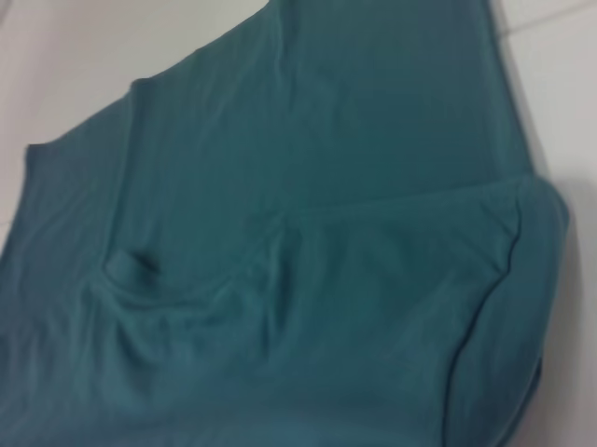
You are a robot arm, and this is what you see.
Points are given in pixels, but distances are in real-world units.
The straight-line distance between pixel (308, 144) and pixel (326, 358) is 16 centimeters.
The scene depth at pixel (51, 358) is 47 centimeters.
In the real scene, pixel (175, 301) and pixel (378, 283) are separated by 17 centimeters, point to point.
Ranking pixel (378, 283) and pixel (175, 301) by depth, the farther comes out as pixel (175, 301).
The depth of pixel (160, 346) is 39 centimeters.
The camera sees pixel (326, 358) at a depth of 30 centimeters.
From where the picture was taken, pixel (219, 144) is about 47 centimeters away.
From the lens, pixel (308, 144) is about 40 centimeters away.
